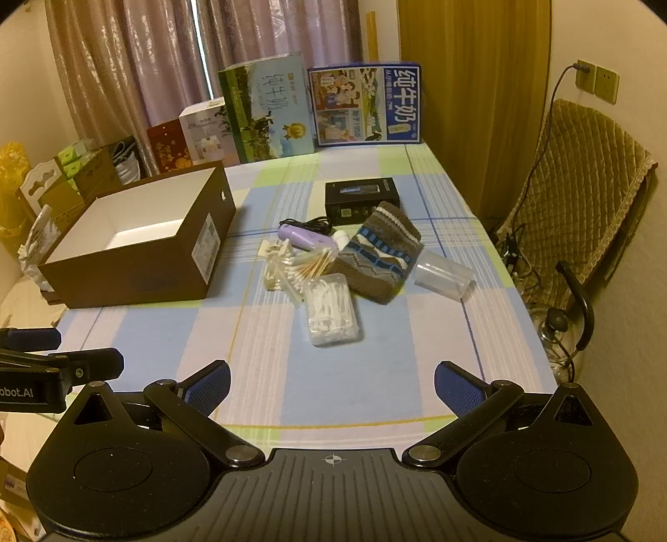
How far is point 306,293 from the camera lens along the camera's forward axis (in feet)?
1.286

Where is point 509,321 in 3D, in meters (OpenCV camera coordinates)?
(0.228, 0.043, 0.357)

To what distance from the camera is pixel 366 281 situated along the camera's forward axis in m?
0.407

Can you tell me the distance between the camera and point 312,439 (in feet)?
0.943

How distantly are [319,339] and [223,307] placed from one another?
0.160 m

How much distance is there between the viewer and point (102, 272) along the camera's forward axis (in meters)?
0.392

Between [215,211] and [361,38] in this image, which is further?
[361,38]

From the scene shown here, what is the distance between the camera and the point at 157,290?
42.8 cm

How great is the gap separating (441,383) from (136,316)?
18.67 inches

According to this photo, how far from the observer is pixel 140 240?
58.0 cm

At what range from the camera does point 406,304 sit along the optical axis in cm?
39.8

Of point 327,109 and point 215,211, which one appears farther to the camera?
point 327,109

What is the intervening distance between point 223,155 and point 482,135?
78.4 centimetres

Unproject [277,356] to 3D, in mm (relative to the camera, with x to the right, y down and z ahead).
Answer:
(-66, 81, 363)

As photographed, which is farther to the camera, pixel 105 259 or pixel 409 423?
pixel 105 259

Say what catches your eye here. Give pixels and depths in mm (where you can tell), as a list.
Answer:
- padded chair (584, 196): 591 mm
- open brown cardboard box (138, 267): 390 mm
- black box (361, 196): 513 mm
- knitted sock (382, 254): 432 mm
- clear cup (444, 277)

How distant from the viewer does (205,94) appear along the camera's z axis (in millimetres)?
1349

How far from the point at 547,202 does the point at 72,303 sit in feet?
4.020
